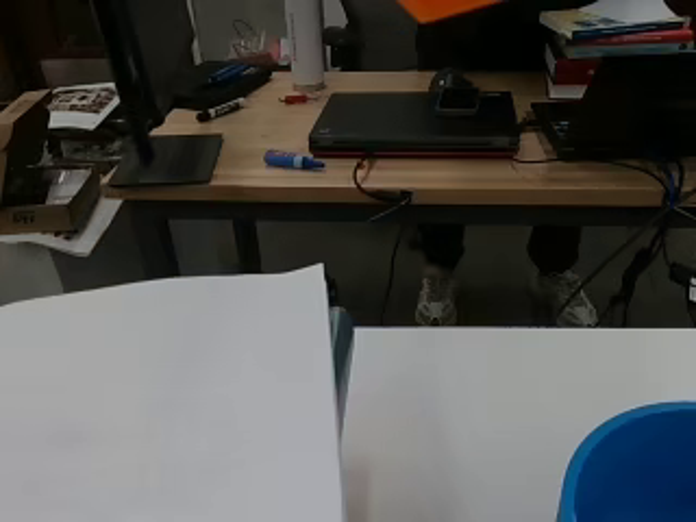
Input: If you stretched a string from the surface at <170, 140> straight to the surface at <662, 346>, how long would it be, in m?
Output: 0.907 m
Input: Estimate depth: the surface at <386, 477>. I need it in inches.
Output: 18.2 in
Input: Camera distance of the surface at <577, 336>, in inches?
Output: 22.2 in
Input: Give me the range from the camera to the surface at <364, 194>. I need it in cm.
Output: 103.0 cm
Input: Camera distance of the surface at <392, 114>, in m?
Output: 1.171 m
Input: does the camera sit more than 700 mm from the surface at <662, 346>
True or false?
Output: false
